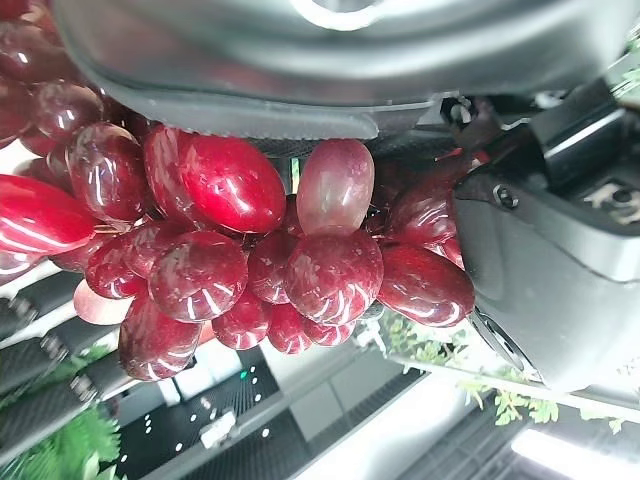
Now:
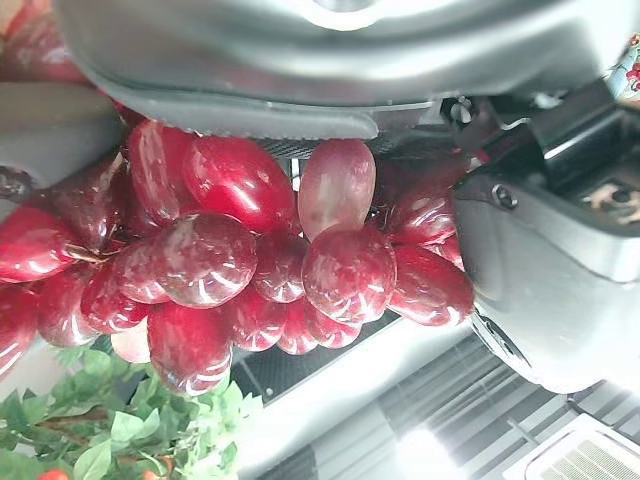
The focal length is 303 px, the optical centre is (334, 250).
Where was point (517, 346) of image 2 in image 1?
on the gripper
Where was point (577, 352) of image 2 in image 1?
on the gripper
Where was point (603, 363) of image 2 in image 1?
on the gripper
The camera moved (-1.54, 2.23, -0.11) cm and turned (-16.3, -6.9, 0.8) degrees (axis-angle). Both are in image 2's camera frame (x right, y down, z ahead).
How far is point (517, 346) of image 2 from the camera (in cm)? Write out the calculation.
In image 1: it moves with the camera, so can't triangulate
Estimated depth ≈ 9.0 cm
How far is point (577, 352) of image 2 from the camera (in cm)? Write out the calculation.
In image 1: it moves with the camera, so can't triangulate
Estimated depth ≈ 7.3 cm
